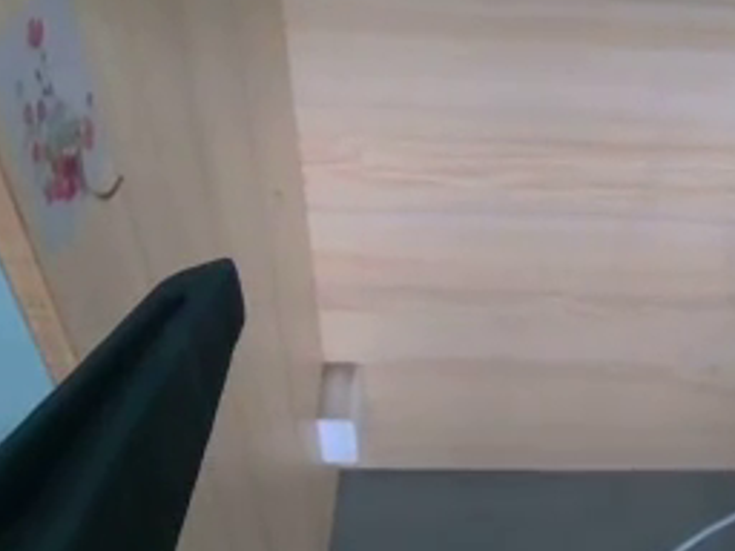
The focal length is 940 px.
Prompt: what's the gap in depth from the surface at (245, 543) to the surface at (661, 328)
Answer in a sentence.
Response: Subtracting the depth of the surface at (245, 543) from that of the surface at (661, 328) gives 28.8 centimeters.

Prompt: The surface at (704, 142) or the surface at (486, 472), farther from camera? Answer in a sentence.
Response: Comparing the surface at (704, 142) with the surface at (486, 472), the object at greater depth is the surface at (486, 472).

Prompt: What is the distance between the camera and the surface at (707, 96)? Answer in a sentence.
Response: In this image, the depth of the surface at (707, 96) is roughly 79.4 centimeters.

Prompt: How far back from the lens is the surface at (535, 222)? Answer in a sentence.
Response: From where the picture was taken, the surface at (535, 222) is about 90.4 centimeters away.

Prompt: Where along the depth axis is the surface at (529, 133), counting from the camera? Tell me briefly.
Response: The depth of the surface at (529, 133) is 83.5 centimeters.

